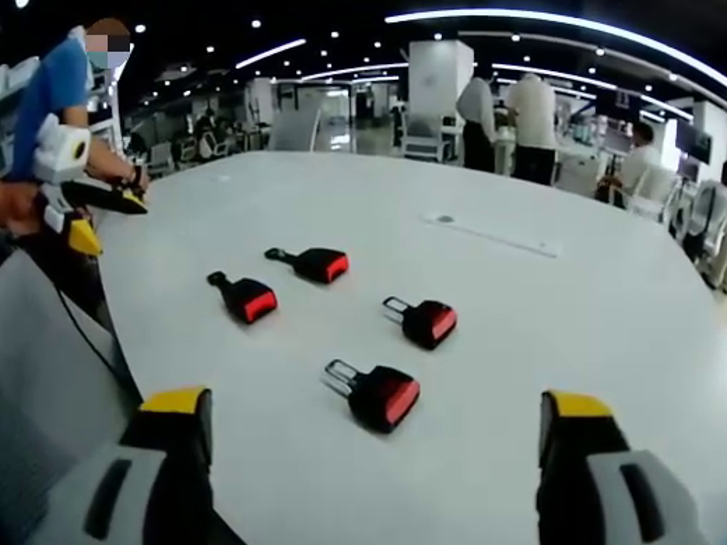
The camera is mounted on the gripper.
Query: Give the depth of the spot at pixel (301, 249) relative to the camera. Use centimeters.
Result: about 49.8cm
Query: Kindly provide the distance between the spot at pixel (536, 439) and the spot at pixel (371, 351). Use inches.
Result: about 7.4in
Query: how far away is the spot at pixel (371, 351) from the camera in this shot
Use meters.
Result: about 0.300m
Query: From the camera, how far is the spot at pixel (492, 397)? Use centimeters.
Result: about 24.0cm
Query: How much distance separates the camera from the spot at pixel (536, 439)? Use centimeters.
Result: about 19.3cm
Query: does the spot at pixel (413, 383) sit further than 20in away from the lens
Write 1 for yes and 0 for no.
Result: 0
